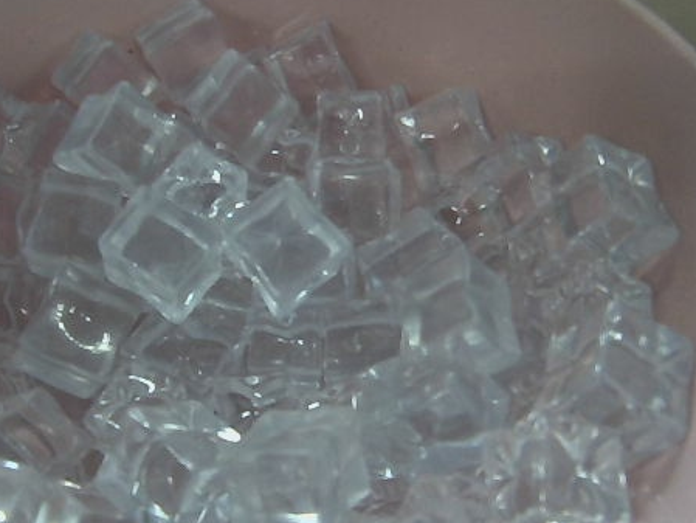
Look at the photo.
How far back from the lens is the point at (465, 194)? 0.208 meters
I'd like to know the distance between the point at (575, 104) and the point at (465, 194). 0.037 meters
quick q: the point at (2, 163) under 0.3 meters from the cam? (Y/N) Y
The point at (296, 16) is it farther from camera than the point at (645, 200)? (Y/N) Y
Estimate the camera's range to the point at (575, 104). 0.199 meters
